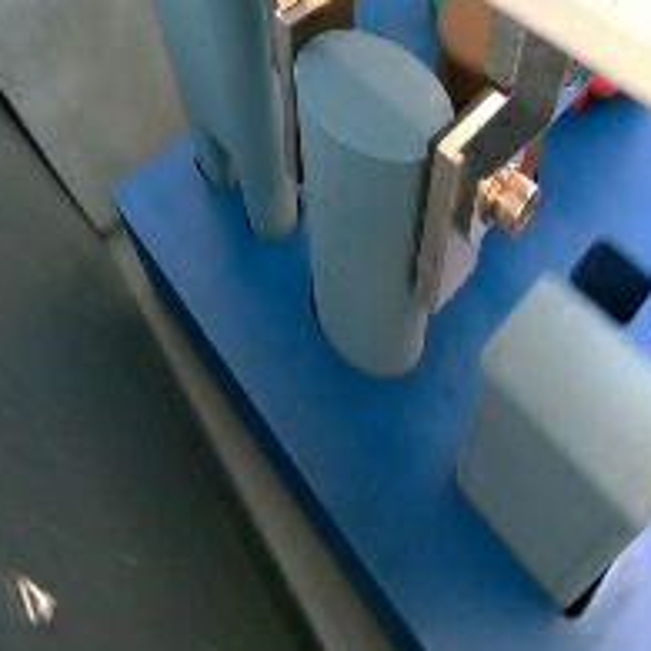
Prompt: Is the point at (148, 232) more in the foreground than the point at (95, 575)?
A. No B. Yes
Response: A

Prompt: Is the point at (599, 85) more in the foreground than the point at (555, 529)?
A. No B. Yes
Response: A

Prompt: Is the point at (272, 412) more in the foreground than the point at (629, 625)?
A. No B. Yes
Response: A

